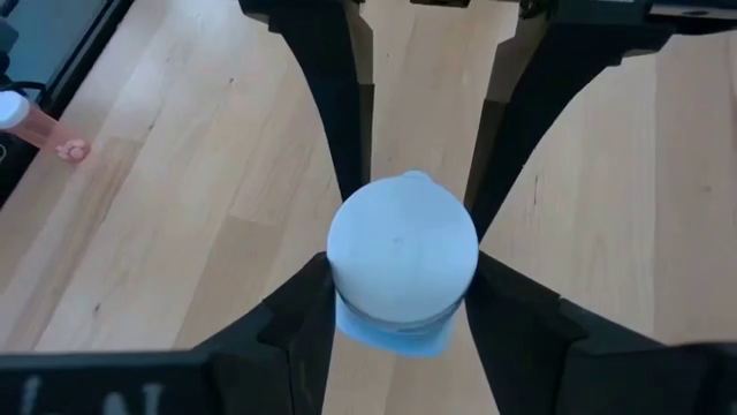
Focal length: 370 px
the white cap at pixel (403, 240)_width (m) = 0.037
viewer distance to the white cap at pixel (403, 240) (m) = 0.093
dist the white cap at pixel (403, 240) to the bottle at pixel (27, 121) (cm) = 30.2
